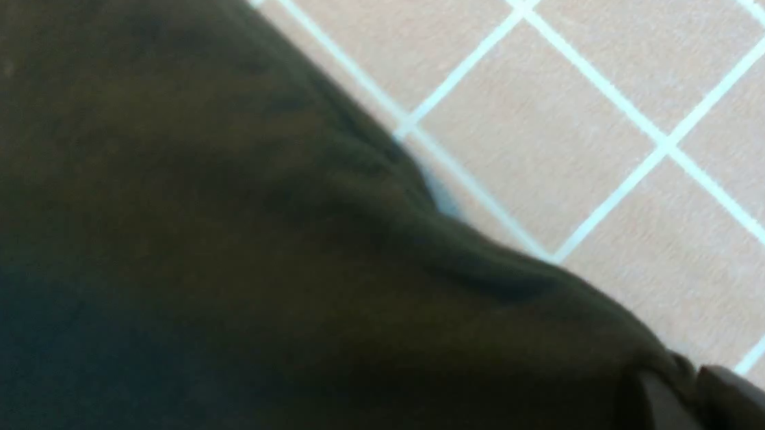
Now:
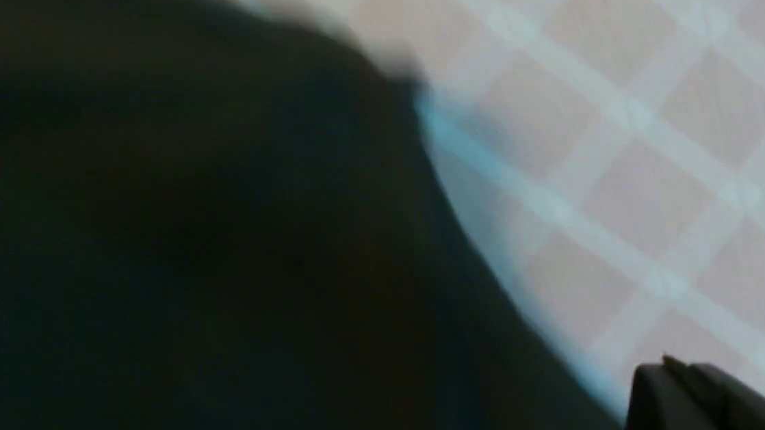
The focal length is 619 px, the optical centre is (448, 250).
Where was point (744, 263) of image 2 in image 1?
out of view
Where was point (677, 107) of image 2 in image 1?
out of view
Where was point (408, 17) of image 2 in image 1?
[730, 321]
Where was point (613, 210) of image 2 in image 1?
out of view
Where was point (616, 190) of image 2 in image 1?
out of view
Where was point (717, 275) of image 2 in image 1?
out of view
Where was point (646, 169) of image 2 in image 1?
out of view
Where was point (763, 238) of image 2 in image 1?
out of view
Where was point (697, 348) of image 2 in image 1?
out of view
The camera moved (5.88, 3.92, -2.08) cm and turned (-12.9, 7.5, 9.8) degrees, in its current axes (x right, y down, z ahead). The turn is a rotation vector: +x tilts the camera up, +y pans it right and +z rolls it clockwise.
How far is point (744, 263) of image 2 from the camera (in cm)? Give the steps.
Match in image 1: out of view, so can't triangulate
Depth by eye ≈ 19.9 cm
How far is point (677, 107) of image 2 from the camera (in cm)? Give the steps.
Match in image 1: out of view, so can't triangulate
Depth by eye ≈ 19.2 cm
